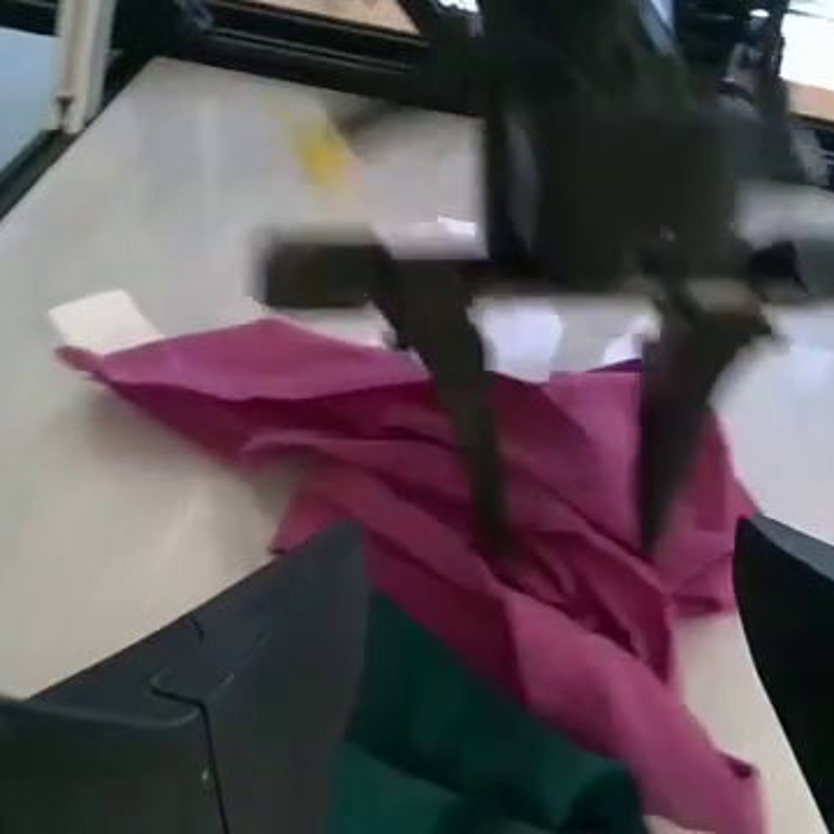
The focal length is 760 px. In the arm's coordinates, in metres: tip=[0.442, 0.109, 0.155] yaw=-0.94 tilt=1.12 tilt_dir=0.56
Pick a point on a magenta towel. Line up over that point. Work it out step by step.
Magenta towel: pixel (427, 441)
Spot straight below the gripper: (455, 817)
Offset right in the picture ≈ -0.015 m
Offset up in the picture ≈ 0.116 m
Picture right, in the arm's axes = (cos(yaw), sin(yaw)) = (cos(-0.94), sin(-0.94)) = (0.590, -0.808)
Picture up, in the arm's axes = (-sin(yaw), cos(yaw)) = (0.808, 0.590)
Move = offset right × picture right + offset up × picture up = -0.015 × (0.590, -0.808) + 0.116 × (0.808, 0.590) = (0.085, 0.081) m
Target = tip + move = (0.442, 0.109) + (0.085, 0.081) = (0.527, 0.190) m
Length of the move = √(0.085² + 0.081²) = 0.117 m
Lined up before the move (within 0.02 m)? 0.117 ≥ 0.02, so no
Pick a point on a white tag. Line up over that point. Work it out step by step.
White tag: pixel (93, 313)
Spot straight below the gripper: (455, 817)
Offset right in the picture ≈ -0.162 m
Offset up in the picture ≈ 0.194 m
Picture right, in the arm's axes = (cos(yaw), sin(yaw)) = (cos(-0.94), sin(-0.94)) = (0.590, -0.808)
Picture up, in the arm's axes = (-sin(yaw), cos(yaw)) = (0.808, 0.590)
Move = offset right × picture right + offset up × picture up = -0.162 × (0.590, -0.808) + 0.194 × (0.808, 0.590) = (0.061, 0.245) m
Target = tip + move = (0.442, 0.109) + (0.061, 0.245) = (0.503, 0.354) m
Length of the move = √(0.061² + 0.245²) = 0.252 m
Lined up before the move (within 0.02 m)? 0.252 ≥ 0.02, so no
